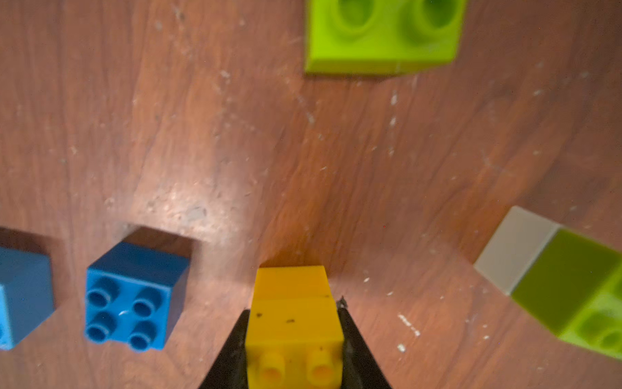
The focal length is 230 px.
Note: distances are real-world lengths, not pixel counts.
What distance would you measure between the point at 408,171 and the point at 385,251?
3.6 centimetres

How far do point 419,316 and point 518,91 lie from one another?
0.103 metres

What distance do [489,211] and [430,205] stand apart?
28 millimetres

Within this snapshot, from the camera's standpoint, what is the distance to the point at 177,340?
117mm

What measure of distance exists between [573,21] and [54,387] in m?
0.286

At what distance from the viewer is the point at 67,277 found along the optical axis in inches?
4.02

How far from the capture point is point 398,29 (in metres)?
0.047

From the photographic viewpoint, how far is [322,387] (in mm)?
73

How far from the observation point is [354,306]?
117 millimetres

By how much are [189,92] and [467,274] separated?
0.474 ft

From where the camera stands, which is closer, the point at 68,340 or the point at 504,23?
the point at 504,23

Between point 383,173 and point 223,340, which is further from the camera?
point 223,340

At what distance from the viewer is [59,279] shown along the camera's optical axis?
0.335 feet

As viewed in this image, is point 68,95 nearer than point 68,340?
Yes

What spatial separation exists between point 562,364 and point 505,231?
0.102 m

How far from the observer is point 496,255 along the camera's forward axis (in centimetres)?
10.5

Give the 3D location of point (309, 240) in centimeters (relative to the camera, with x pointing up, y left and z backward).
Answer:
(-1.9, 0.1, -10.4)

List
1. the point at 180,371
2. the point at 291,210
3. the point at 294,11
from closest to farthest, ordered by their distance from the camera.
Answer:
the point at 294,11
the point at 291,210
the point at 180,371

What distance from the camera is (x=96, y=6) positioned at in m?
0.074

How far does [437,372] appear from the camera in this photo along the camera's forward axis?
5.29 inches

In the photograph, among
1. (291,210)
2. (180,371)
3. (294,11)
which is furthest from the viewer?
(180,371)

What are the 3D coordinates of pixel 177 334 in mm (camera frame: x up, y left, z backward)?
(-67, 69, -116)

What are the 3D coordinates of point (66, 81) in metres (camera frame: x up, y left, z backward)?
(0.038, 0.088, -0.079)
